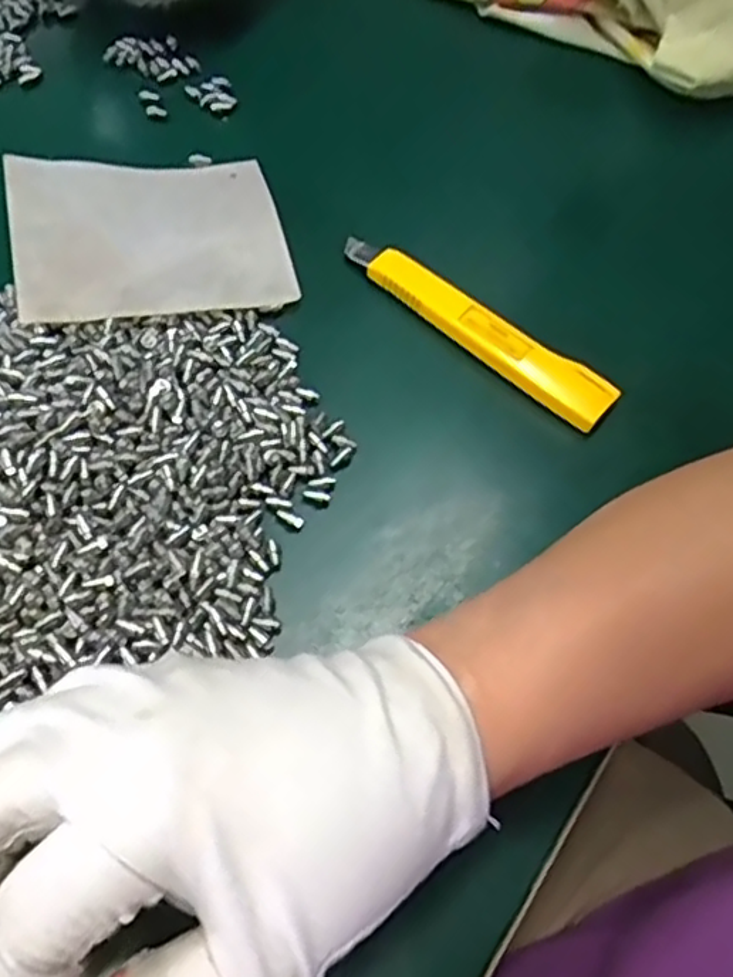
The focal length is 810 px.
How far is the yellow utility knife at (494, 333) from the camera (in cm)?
33.0
